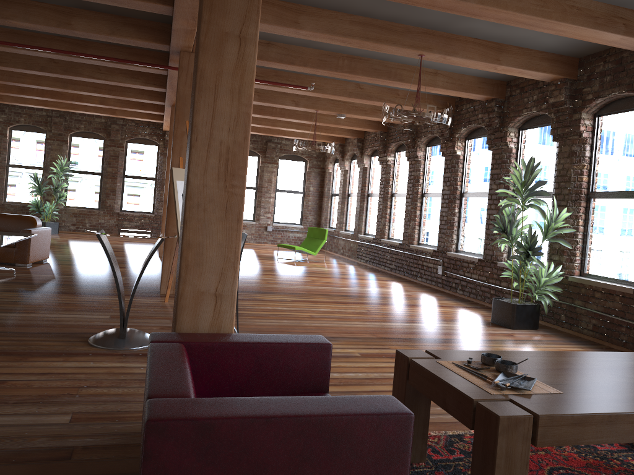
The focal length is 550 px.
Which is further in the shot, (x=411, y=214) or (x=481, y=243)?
(x=411, y=214)

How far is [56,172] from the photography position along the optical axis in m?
15.0

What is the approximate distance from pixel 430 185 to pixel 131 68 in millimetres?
5841

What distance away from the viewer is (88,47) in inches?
313

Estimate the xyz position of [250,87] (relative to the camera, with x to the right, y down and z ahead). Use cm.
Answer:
(-33, -63, 275)

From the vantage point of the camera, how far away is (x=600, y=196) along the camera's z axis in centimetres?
657

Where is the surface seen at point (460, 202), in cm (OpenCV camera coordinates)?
(250, -17, 958)

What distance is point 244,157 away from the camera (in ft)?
9.03

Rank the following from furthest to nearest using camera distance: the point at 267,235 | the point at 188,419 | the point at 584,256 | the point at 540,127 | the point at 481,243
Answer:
the point at 267,235 → the point at 481,243 → the point at 540,127 → the point at 584,256 → the point at 188,419

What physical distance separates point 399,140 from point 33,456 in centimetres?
1012

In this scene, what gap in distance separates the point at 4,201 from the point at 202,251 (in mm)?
14414

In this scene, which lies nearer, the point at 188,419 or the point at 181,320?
the point at 188,419

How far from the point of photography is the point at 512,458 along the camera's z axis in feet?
6.59

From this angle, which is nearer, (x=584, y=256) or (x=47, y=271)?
(x=584, y=256)

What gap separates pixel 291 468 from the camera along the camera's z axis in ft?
5.59

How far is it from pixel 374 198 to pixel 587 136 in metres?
6.98

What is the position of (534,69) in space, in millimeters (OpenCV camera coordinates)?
(2634, -1728, 6638)

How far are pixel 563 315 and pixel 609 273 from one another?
0.78 m

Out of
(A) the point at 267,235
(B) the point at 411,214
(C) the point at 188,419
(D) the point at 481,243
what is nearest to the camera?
(C) the point at 188,419

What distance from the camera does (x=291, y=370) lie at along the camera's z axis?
2616 millimetres

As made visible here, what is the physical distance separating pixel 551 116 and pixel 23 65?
8.21 meters

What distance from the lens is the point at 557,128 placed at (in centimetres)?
710

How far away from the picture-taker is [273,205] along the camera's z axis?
55.0 ft
